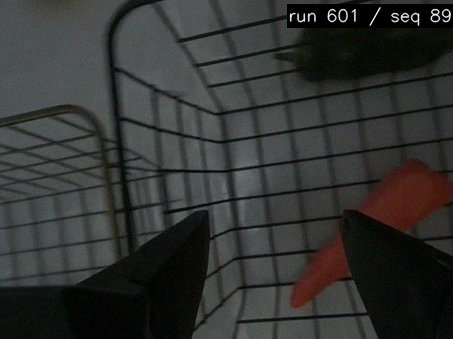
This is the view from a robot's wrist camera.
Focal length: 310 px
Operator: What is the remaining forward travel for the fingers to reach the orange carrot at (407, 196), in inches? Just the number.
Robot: 3.5
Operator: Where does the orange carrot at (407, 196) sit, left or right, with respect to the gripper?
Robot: right
